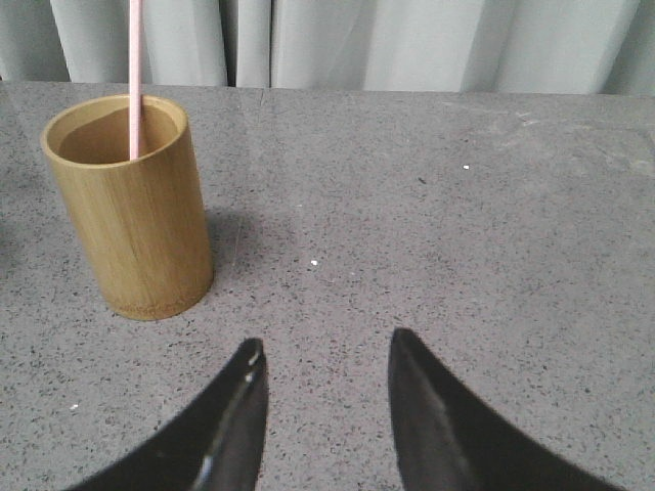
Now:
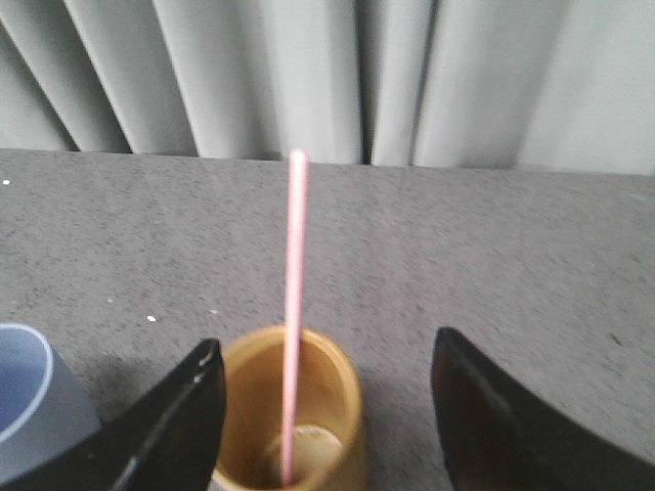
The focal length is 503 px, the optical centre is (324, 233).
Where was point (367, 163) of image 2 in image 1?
[232, 85]
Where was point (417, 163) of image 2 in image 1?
[275, 84]
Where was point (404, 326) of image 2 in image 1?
[257, 184]
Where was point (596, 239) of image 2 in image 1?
[415, 128]
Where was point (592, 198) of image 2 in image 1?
[414, 105]
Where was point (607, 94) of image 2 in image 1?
[419, 20]
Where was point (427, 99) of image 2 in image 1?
[276, 18]
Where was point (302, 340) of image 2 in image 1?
[145, 106]
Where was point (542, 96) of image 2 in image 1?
[372, 27]
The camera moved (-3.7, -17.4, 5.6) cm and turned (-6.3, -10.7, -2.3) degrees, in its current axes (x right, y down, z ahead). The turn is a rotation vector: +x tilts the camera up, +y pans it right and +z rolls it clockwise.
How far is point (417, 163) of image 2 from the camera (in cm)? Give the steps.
Same point in image 1: (275, 84)
Lens distortion: small
Corrected for the turn = (275, 84) rotated by (6.3, 10.7, 2.3) degrees = (377, 21)
Disparity in y = 21 - 163 = -142 px
Pixels from centre = 21 - 233 = -212 px
Depth = (focal length * move down - pixels from centre * move ahead) / disparity = (503 * (-17.4) - (-212) * 5.6) / (-142) = (-8752.2 - (-1187.2)) / (-142) = -7565 / (-142) = 53.3 cm
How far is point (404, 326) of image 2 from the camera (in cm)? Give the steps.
Same point in image 1: (257, 184)
Lens distortion: small
Corrected for the turn = (257, 184) rotated by (6.3, 10.7, 2.3) degrees = (354, 127)
Disparity in y = 127 - 326 = -199 px
Pixels from centre = 127 - 233 = -106 px
Depth = (focal length * move down - pixels from centre * move ahead) / disparity = (503 * (-17.4) - (-106) * 5.6) / (-199) = (-8752.2 - (-593.6)) / (-199) = -8158.6 / (-199) = 41.0 cm
